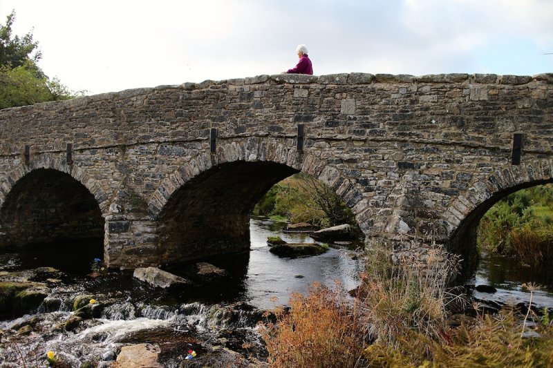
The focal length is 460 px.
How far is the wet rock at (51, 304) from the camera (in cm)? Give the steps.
Edge pixels: (42, 304), (61, 304)
True size ≈ 31.1 cm
Size in pixels = 61 − 42 = 19 px
Depth = focal length × true size ÷ size in pixels = 460 × 31.1 ÷ 19 = 752.9 cm
